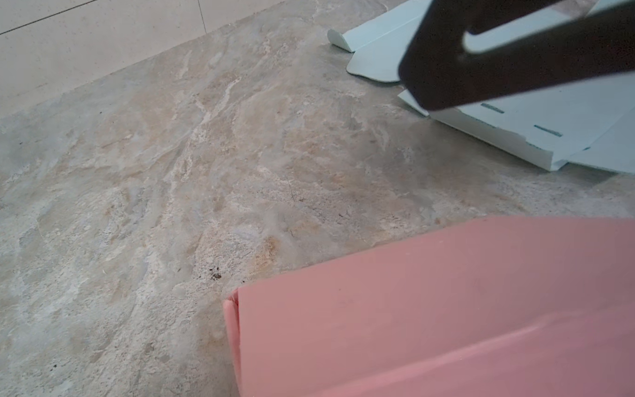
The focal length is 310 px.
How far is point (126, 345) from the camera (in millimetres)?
169

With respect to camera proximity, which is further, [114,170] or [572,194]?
[114,170]

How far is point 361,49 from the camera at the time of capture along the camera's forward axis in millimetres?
420

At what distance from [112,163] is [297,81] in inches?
8.62

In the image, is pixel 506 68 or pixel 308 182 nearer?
pixel 506 68

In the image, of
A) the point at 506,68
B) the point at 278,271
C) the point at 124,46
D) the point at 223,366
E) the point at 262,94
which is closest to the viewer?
the point at 506,68

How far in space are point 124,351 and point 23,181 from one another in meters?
0.237

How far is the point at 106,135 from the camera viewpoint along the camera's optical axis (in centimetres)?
32.5

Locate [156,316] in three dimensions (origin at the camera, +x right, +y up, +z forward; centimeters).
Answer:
(-10.6, -7.2, 18.3)

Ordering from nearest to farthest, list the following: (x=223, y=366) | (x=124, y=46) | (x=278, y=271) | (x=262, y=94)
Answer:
(x=223, y=366)
(x=278, y=271)
(x=262, y=94)
(x=124, y=46)

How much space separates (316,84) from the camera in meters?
0.375

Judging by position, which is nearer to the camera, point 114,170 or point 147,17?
point 114,170

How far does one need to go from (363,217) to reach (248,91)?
216 millimetres

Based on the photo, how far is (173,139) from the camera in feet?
1.033

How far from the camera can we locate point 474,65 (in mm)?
85

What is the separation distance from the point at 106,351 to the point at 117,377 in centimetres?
2.0

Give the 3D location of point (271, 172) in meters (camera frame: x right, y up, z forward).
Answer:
(-0.042, 0.020, 0.278)

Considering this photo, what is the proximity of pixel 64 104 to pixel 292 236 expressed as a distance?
375mm

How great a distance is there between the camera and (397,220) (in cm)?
24.0

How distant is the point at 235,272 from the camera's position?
207mm

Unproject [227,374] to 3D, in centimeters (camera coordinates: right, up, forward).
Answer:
(-5.1, -9.4, 16.0)

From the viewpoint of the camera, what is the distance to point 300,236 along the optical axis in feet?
0.753

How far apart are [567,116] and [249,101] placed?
0.284 metres
